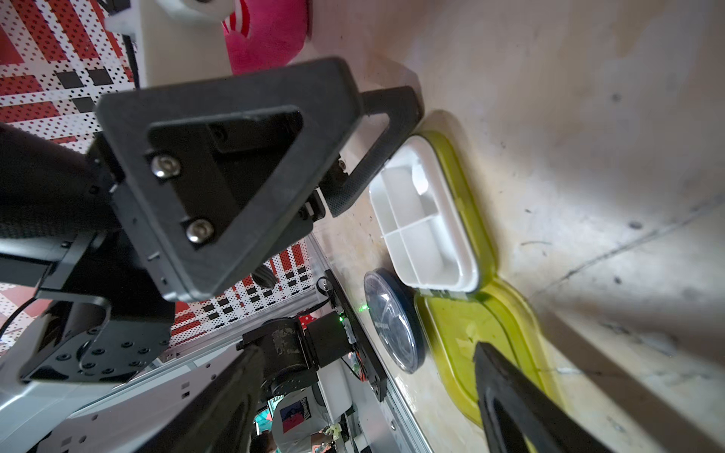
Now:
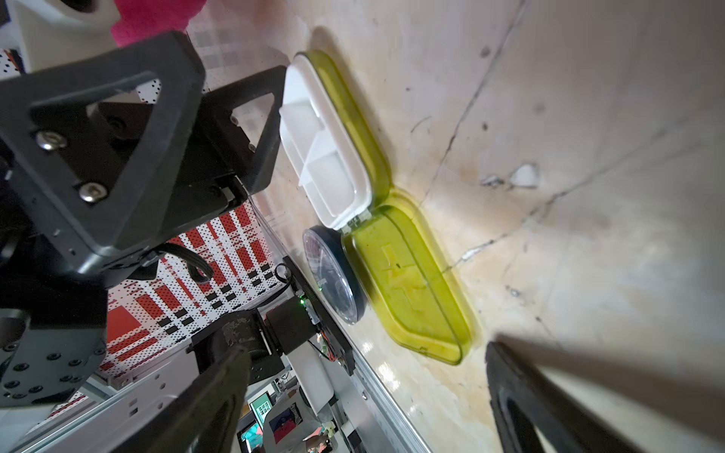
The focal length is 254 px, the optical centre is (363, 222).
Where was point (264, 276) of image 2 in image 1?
[299, 278]
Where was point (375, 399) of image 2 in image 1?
[404, 433]
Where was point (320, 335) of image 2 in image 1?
[353, 354]
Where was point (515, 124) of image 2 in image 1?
[658, 295]
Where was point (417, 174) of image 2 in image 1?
[519, 280]
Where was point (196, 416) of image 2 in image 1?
on the gripper
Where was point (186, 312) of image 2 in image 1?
[228, 301]
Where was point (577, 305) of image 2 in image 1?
out of view
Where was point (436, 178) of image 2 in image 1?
[542, 293]
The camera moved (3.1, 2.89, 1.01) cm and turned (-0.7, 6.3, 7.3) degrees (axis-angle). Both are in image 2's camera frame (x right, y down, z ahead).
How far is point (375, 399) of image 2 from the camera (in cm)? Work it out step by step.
In image 1: (404, 433)
Lens distortion: small, but non-square pixels can throw off triangulation
Depth by eye ≈ 30.8 cm
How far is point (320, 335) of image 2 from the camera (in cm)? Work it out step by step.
In image 1: (353, 354)
Lens distortion: small, but non-square pixels can throw off triangulation
Depth by eye ≈ 36.2 cm
